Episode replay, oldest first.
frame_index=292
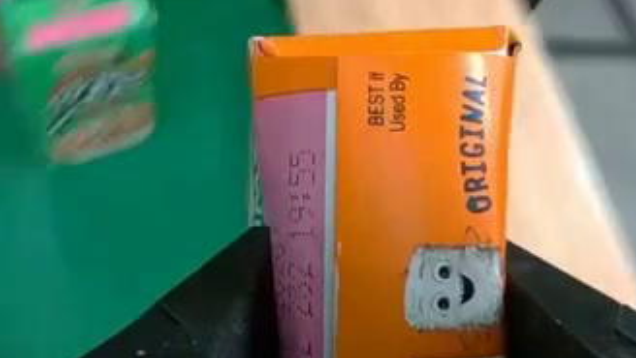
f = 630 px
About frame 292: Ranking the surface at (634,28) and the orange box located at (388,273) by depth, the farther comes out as the surface at (634,28).
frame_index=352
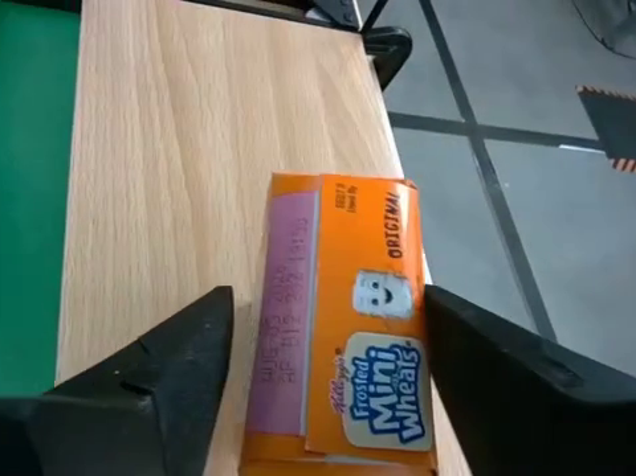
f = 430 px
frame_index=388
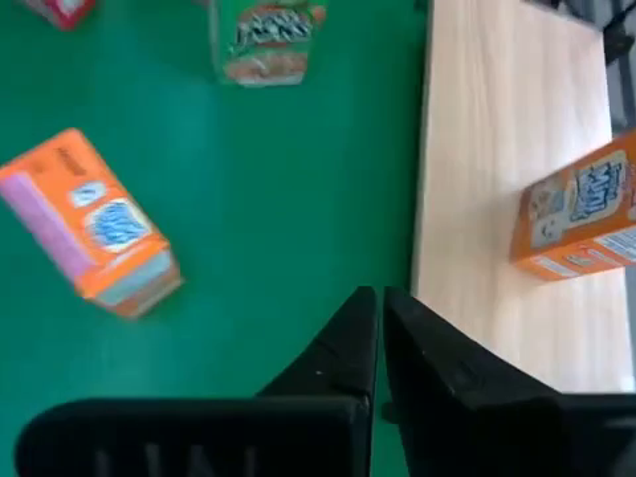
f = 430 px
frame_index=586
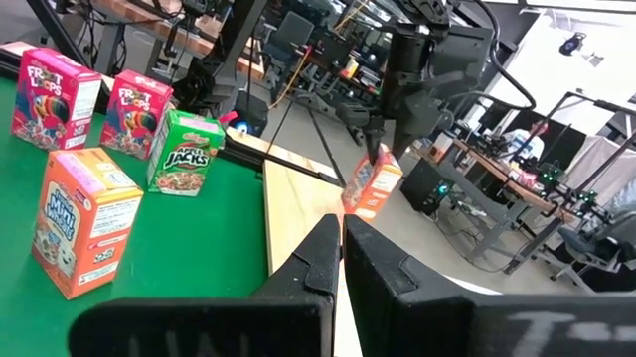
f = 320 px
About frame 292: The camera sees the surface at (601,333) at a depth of 6.9 cm.
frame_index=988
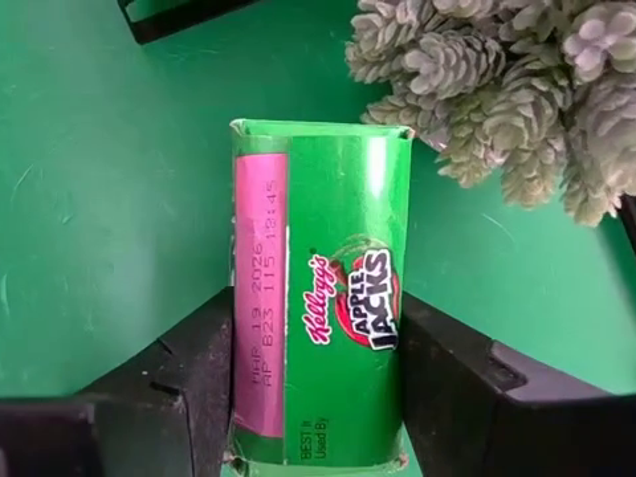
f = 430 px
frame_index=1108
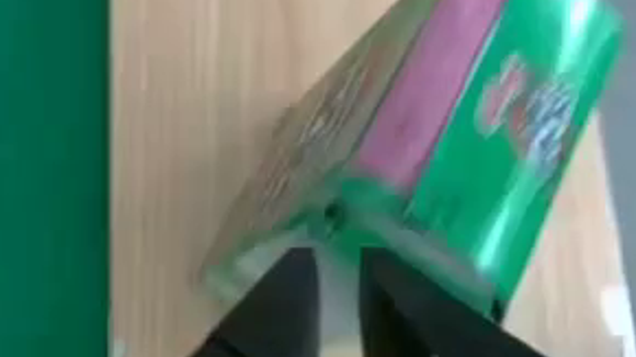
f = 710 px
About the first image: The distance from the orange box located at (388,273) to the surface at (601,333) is 2.5 cm.
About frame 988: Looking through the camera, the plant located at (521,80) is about 12.6 cm away.
